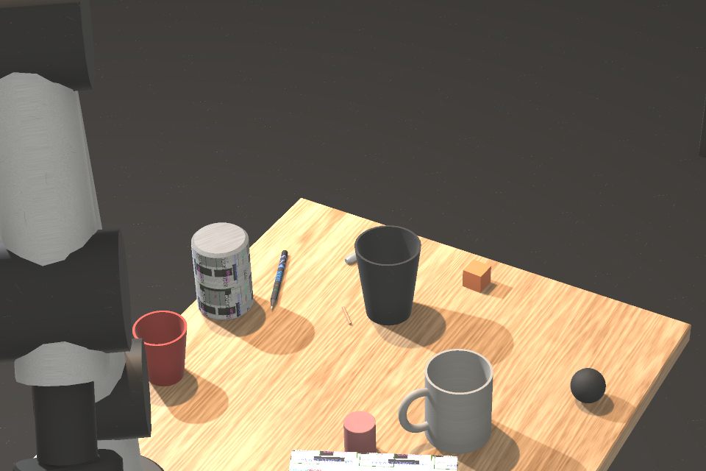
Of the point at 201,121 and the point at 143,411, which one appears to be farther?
the point at 201,121

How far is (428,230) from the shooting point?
3.473 m

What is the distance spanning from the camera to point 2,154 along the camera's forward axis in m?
1.325

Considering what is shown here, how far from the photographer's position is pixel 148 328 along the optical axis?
2.004 meters

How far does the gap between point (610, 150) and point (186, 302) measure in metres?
1.073

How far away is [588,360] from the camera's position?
2020 mm

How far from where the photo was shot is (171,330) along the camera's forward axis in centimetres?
201.0

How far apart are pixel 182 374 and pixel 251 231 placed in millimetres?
1490

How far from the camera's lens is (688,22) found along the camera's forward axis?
416.7 centimetres

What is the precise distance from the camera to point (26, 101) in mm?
1313

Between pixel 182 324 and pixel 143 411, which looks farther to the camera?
pixel 182 324

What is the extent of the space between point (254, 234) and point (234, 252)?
1439mm

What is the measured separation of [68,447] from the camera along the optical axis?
1.369 meters

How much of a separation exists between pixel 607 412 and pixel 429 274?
0.345 meters

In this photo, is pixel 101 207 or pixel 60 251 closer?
pixel 60 251

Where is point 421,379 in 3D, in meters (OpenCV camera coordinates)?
(0.086, 0.179, 2.000)

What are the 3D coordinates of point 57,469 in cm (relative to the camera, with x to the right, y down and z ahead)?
(-25.2, 19.9, 137.0)
